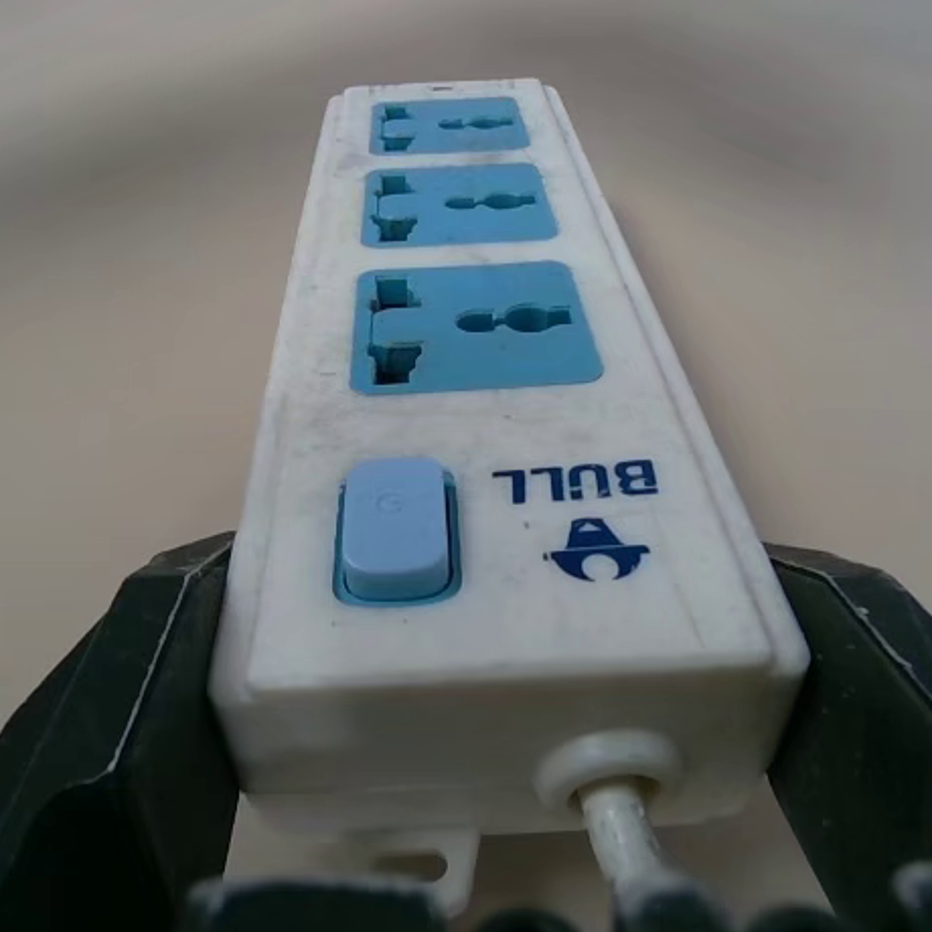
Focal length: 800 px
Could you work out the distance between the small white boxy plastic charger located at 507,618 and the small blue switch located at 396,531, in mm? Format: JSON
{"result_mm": 14}

